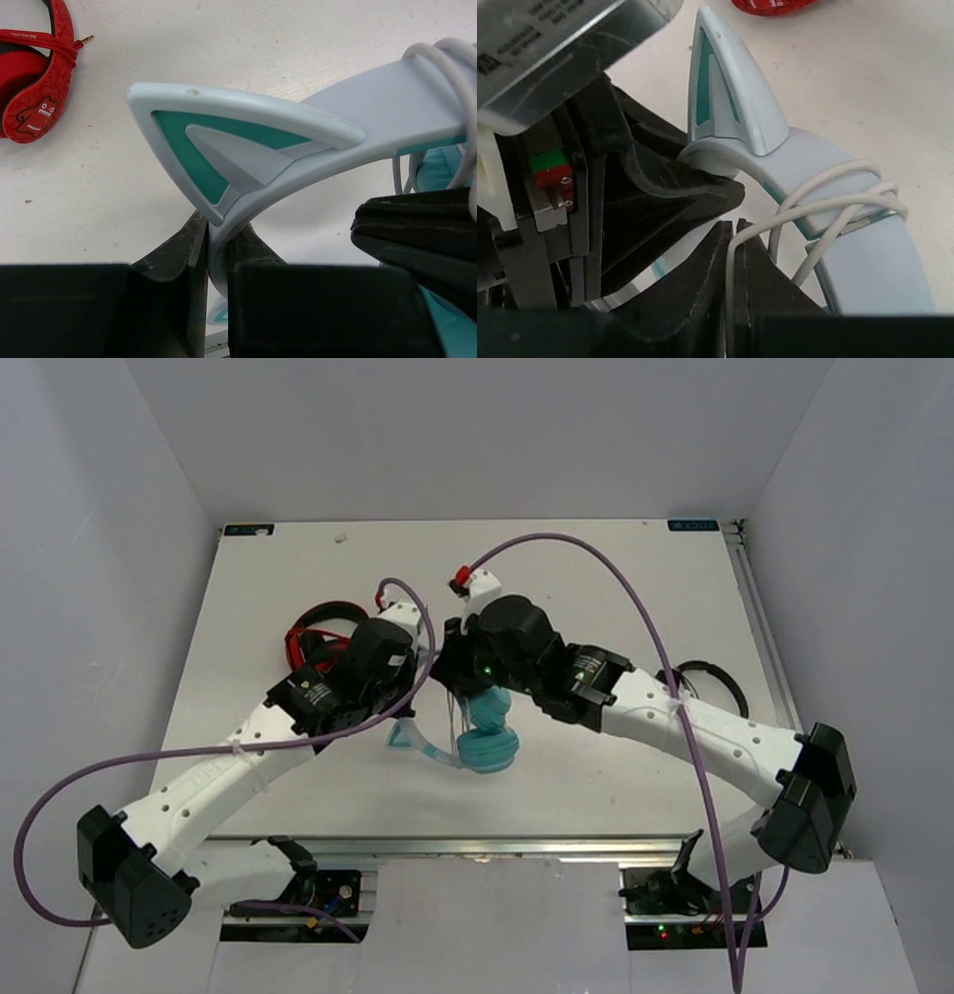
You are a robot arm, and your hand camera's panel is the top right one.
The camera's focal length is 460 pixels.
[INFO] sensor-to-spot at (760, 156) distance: 5.0in
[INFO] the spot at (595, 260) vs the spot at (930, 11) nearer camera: The spot at (595, 260)
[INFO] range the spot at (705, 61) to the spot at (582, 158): 2.6in
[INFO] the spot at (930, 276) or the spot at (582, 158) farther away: The spot at (930, 276)
